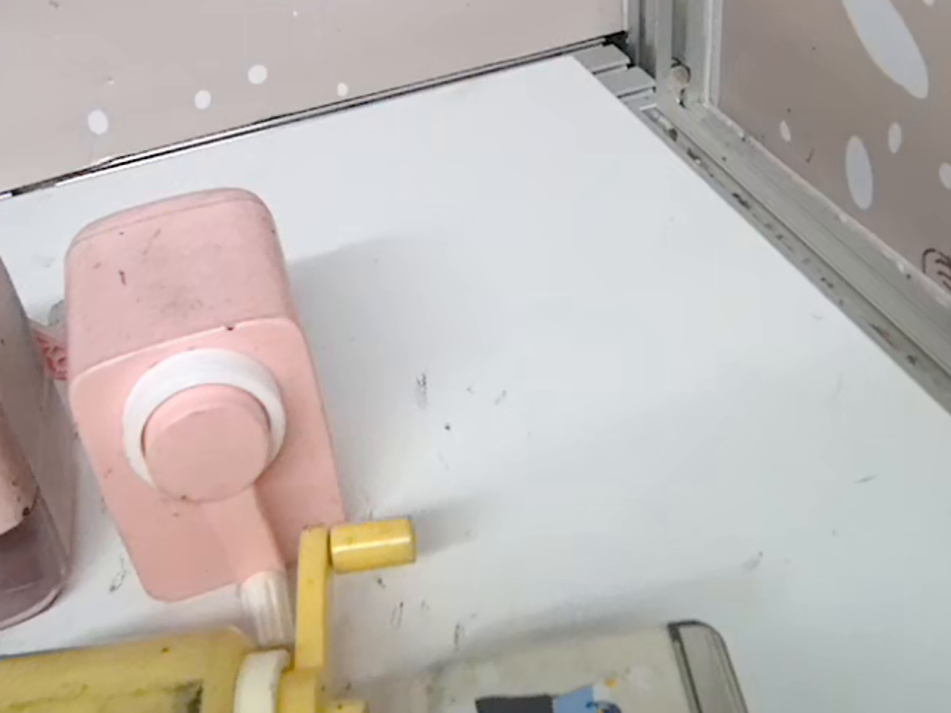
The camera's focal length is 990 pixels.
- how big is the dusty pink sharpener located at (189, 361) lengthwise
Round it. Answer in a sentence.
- It comes to about 4 inches.
